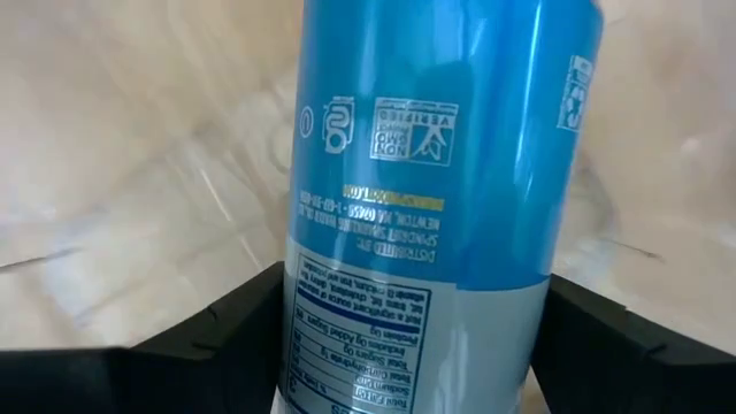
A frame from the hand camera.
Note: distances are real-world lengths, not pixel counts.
[request] What's the as-the-crow-flies distance from the point at column 607, row 82 to the point at column 17, row 324? Tell me briefly.
[reply] Straight line: 285 mm.
[request] Does the point at column 607, row 82 fall at a range of less than 300 mm from the camera? (Y/N)
[reply] Y
[request] What distance separates the point at column 242, row 386 from the point at column 96, row 271? Tell me briefly.
[reply] That's roughly 149 mm.
[request] which of the point at column 500, row 163 and the point at column 273, row 171 does the camera see from farther away
Tell me briefly.
[reply] It would be the point at column 273, row 171.
